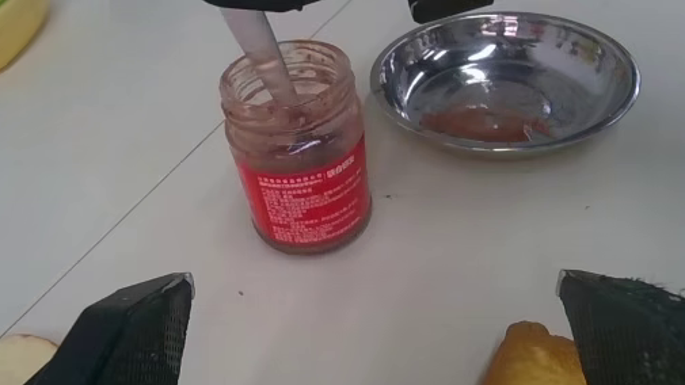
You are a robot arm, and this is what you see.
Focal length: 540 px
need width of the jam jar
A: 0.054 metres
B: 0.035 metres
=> A
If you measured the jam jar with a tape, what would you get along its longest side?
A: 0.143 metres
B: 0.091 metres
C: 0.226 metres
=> B
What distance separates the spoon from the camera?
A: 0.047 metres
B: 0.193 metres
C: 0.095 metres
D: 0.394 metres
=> B
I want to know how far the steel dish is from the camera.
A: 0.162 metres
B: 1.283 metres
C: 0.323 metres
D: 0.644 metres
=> C
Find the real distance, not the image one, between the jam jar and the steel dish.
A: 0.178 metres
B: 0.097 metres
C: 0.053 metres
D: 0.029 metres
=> A
